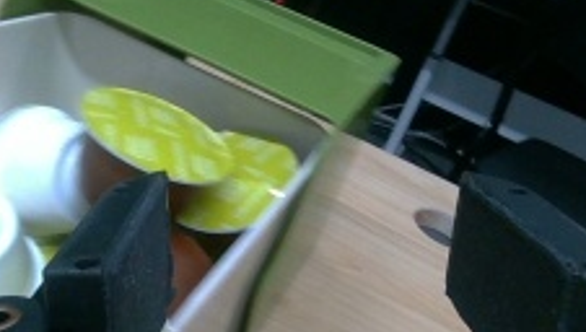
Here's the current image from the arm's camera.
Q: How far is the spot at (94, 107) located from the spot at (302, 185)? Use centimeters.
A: 7.1
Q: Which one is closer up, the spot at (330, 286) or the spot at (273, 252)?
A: spot at (273, 252)
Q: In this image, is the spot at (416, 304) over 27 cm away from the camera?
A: yes
